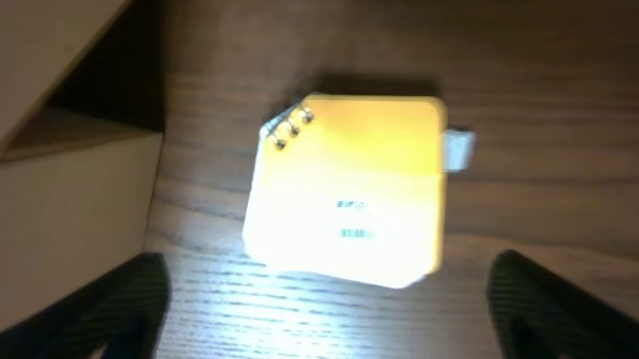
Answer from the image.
Still short of the yellow spiral notebook after the jaws advance 100 mm straight ahead?

no

Where is the yellow spiral notebook left-right relative to the gripper fingers, and how far? In millimetres, please.

8 mm to the right

